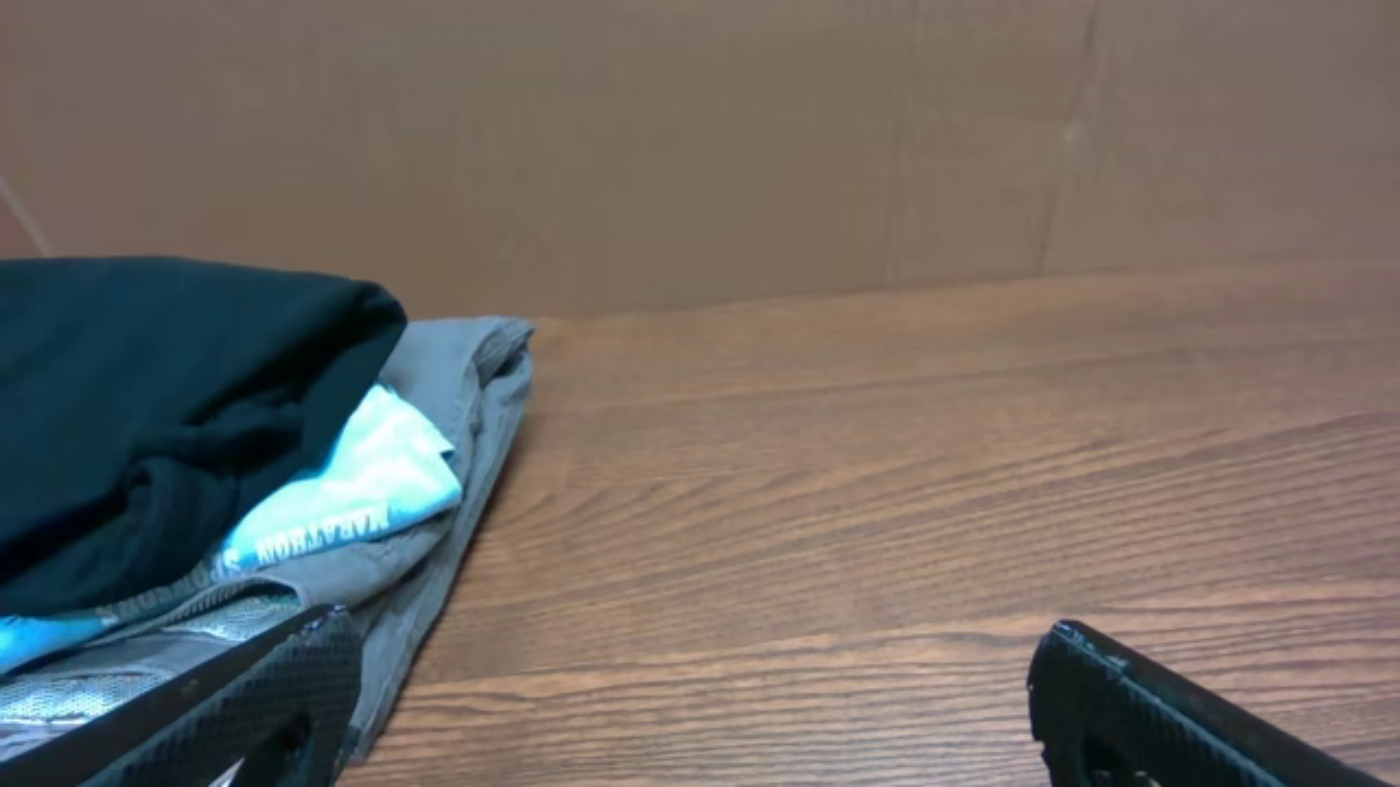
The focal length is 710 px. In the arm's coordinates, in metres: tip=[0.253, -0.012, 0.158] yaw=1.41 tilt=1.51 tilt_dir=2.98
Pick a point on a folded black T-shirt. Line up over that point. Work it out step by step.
Folded black T-shirt: at (154, 405)
Going straight down, the gripper lands: below the image
Gap right in the image ≈ -0.208 m
Gap up in the image ≈ 0.161 m
Image right, in the arm's axes = (cos(yaw), sin(yaw)) = (cos(1.41), sin(1.41)) = (0.160, 0.987)
Image up, in the arm's axes = (-sin(yaw), cos(yaw)) = (-0.987, 0.160)
Move = gap right × image right + gap up × image up = -0.208 × (0.160, 0.987) + 0.161 × (-0.987, 0.160) = (-0.192, -0.180) m
Goal = tip + move = (0.253, -0.012) + (-0.192, -0.180) = (0.061, -0.192) m
Length of the move = √((-0.192)² + (-0.180)²) = 0.263 m
Lined up already (within 0.02 m)? 0.263 ≥ 0.02, so no
